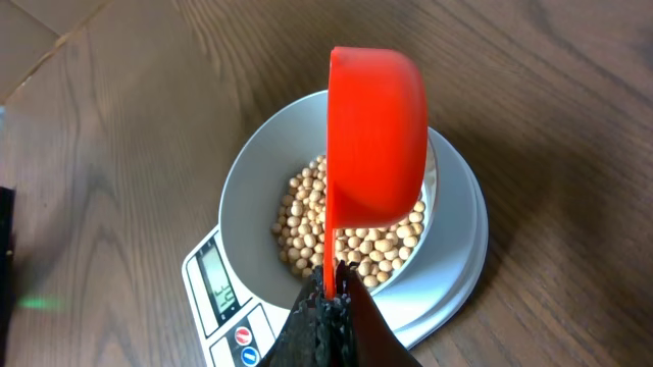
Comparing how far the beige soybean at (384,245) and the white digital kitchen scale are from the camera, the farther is the white digital kitchen scale.
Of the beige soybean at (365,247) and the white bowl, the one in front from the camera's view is the beige soybean.
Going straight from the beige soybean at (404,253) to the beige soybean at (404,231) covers one centimetre.
